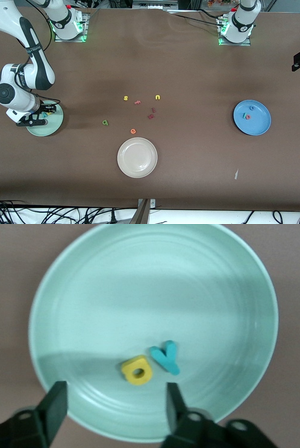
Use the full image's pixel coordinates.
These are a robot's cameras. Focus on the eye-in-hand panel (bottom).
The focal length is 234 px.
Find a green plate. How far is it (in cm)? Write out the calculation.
Location: (90, 271)
Opposite edges: (34, 366), (272, 283)
Apparent size = sqrt((272 - 34)^2 + (366 - 283)^2) = 252 px
Real size: about 19.6 cm
Depth = focal length * real size / apparent size = 234 * 19.6 / 252 = 18.2 cm
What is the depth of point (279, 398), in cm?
24.4
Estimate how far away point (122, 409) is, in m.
0.220
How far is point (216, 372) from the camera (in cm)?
21.9
